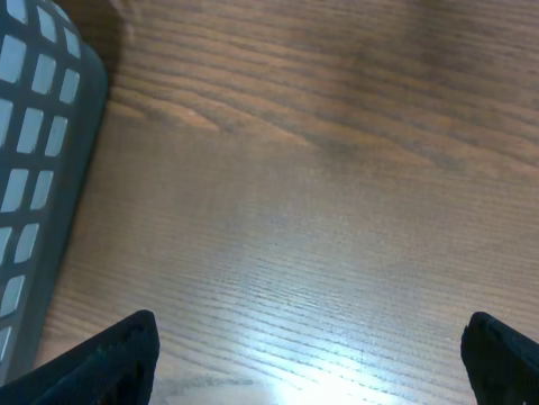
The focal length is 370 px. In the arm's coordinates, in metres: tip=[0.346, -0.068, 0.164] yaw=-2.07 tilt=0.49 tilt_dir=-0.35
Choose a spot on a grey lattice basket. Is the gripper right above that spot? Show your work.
Grey lattice basket: pixel (2, 169)
Where the gripper would land: (326, 255)
Gap right in the picture: about -0.179 m
Gap up in the picture: about 0.054 m
Picture right, in the arm's axes = (cos(yaw), sin(yaw)) = (cos(-2.07), sin(-2.07)) = (-0.479, -0.878)
Picture up, in the arm's axes = (-sin(yaw), cos(yaw)) = (0.878, -0.479)
Move = gap right * picture right + gap up * picture up = -0.179 * (-0.479, -0.878) + 0.054 * (0.878, -0.479) = (0.133, 0.131) m
Goal = tip + move = (0.346, -0.068) + (0.133, 0.131) = (0.479, 0.063) m
Length of the move = sqrt(0.133^2 + 0.131^2) = 0.187 m
Lined up (within 0.02 m)? 0.187 >= 0.02, so no
